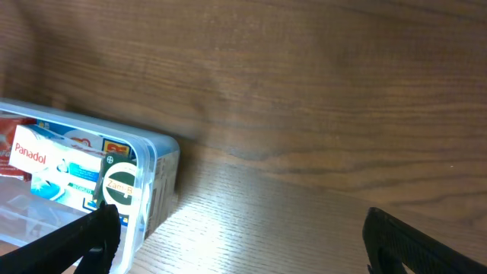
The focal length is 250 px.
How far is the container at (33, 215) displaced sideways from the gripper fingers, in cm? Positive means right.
-27.5
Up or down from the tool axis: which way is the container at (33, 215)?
down
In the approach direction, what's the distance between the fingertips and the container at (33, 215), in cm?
17.6
